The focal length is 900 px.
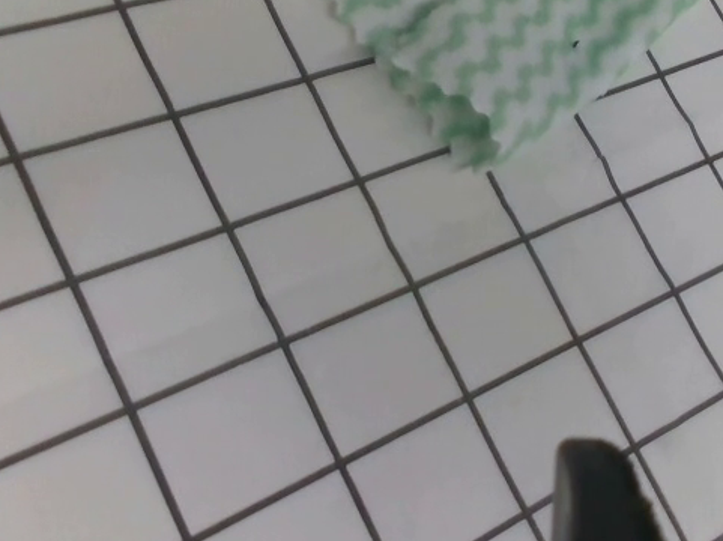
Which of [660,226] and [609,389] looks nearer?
[609,389]

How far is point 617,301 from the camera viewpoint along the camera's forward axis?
0.32 m

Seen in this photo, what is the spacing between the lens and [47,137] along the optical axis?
0.889ft

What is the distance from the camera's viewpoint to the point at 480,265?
0.30 m

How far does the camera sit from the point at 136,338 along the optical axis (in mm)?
260

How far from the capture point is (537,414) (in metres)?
0.29

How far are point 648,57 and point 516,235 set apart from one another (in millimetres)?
106

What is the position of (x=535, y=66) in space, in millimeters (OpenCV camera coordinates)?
(65, -77, 340)

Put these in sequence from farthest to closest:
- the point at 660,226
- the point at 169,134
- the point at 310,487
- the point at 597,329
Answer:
the point at 660,226 → the point at 597,329 → the point at 169,134 → the point at 310,487

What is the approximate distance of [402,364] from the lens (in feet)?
0.93

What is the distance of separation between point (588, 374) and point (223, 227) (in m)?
0.13

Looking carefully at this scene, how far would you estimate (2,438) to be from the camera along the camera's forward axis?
0.790ft

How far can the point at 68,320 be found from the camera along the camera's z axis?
0.839 ft

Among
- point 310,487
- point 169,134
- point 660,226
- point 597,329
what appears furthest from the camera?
point 660,226

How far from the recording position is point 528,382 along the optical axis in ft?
0.97

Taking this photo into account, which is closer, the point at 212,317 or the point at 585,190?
the point at 212,317

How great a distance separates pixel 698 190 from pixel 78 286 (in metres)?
0.23

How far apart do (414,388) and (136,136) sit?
0.12 metres

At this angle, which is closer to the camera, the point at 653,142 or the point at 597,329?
the point at 597,329

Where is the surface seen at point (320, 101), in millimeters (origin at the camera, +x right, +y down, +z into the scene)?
(-14, -57, 305)

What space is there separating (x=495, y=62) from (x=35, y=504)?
214 mm

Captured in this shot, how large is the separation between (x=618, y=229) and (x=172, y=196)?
0.522 feet

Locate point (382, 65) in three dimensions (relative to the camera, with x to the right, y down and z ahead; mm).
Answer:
(7, -72, 318)
